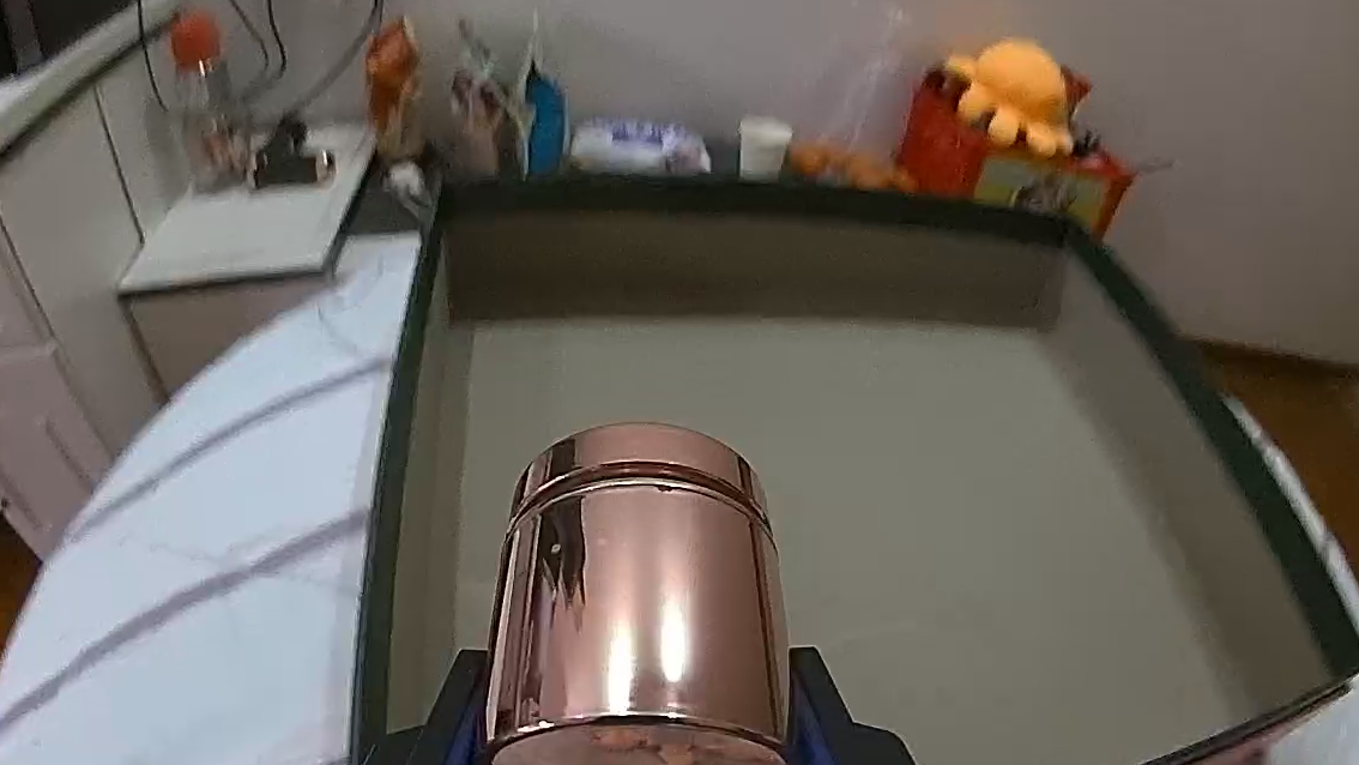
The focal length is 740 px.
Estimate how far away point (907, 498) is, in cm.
23.7
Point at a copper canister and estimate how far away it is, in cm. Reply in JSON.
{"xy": [638, 672], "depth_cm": 8.5}
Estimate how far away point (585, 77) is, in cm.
98.7
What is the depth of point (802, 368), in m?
0.28
